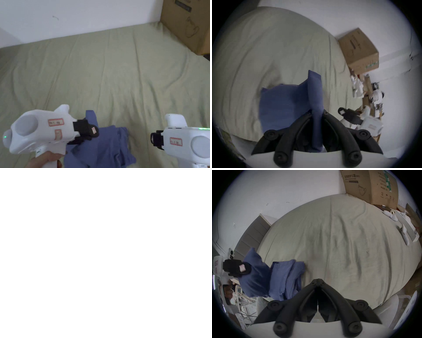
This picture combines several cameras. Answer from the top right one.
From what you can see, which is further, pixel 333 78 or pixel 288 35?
pixel 333 78

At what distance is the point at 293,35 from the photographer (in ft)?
0.91

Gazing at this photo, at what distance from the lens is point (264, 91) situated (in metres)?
0.15

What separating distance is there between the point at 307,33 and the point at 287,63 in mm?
330

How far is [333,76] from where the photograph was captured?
1.417 feet

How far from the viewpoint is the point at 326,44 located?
50.3cm

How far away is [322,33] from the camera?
21.07 inches

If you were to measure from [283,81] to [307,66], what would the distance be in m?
0.14

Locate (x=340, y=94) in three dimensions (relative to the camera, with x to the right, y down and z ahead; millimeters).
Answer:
(167, 72, 429)

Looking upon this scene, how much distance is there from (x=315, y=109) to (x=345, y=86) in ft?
1.66

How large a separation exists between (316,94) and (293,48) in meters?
0.28

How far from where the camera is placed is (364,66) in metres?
0.75

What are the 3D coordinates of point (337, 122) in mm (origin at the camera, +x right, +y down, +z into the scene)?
(25, 47, 65)

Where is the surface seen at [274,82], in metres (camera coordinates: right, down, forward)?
(-0.146, -0.006, 0.183)

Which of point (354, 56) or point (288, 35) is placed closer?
point (288, 35)

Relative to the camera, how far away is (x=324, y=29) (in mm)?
651

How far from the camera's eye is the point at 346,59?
787 mm

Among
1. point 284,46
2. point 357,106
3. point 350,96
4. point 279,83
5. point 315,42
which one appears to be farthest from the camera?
point 357,106

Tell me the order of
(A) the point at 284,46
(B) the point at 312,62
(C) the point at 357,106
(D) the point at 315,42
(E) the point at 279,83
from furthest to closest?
1. (C) the point at 357,106
2. (D) the point at 315,42
3. (B) the point at 312,62
4. (A) the point at 284,46
5. (E) the point at 279,83

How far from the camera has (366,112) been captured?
0.18 metres

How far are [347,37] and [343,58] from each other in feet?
1.65

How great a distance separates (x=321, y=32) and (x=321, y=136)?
0.80 meters

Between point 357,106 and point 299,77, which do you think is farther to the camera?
point 357,106
